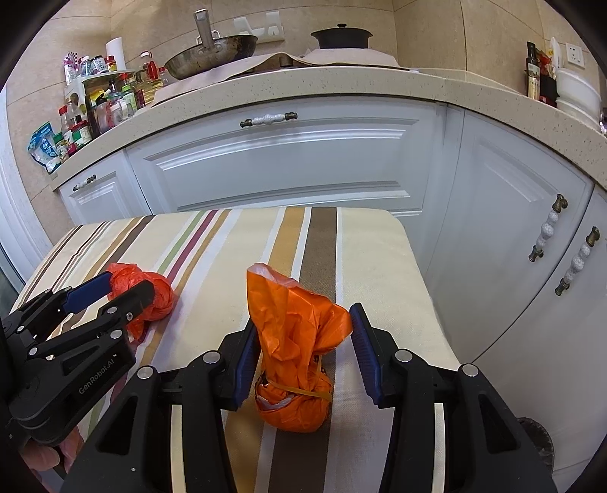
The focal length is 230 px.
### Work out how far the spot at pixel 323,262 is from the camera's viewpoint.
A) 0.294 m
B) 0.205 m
B

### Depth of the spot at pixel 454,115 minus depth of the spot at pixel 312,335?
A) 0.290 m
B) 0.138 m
A

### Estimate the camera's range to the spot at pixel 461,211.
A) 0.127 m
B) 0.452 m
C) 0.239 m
B

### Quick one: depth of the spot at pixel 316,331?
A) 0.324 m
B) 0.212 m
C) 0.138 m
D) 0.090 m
D

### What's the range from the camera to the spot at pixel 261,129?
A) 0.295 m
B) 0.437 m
B

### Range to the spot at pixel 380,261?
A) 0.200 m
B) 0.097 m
A

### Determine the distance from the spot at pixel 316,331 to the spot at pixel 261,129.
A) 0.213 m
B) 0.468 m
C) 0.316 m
B

